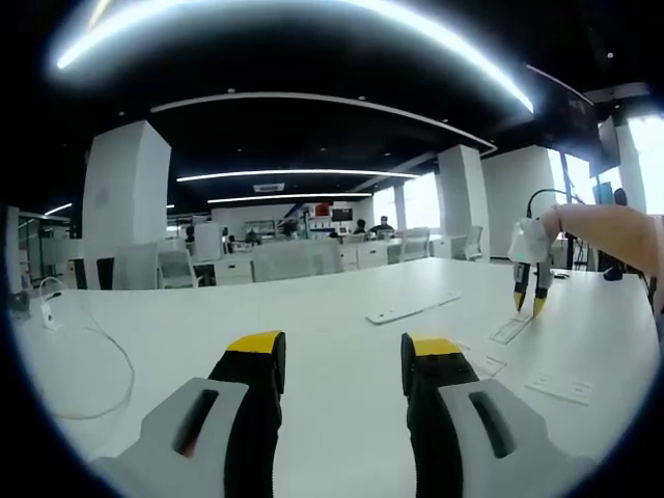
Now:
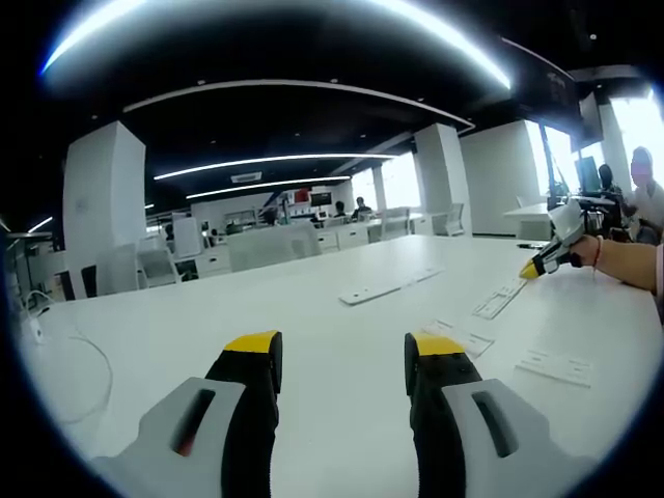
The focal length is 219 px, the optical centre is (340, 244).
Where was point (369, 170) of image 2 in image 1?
[391, 189]
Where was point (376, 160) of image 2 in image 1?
[398, 178]
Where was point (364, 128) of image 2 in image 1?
[388, 146]
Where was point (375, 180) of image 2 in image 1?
[396, 198]
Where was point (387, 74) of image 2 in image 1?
[413, 93]
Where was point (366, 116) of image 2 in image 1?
[391, 135]
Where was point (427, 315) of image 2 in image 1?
[447, 338]
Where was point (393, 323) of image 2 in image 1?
hidden
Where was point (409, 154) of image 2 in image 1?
[431, 174]
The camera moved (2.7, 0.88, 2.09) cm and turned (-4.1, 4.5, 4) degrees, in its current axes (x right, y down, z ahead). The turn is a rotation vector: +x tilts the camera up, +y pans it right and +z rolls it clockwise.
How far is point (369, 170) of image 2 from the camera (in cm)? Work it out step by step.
In image 1: (391, 189)
Lens distortion: small
With the camera's turn undone = (391, 189) rotated by (4.1, -4.5, -4) degrees = (370, 170)
Shift in x = 370 - 369 = 1 px, too small to triangulate
Depth by eye ≈ 550.0 cm
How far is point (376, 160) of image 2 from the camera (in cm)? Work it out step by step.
In image 1: (398, 178)
Lens distortion: small
With the camera's turn undone = (398, 178) rotated by (4.1, -4.5, -4) degrees = (376, 158)
Shift in y = 158 - 160 = -2 px, too small to triangulate
Depth by eye ≈ 552.3 cm
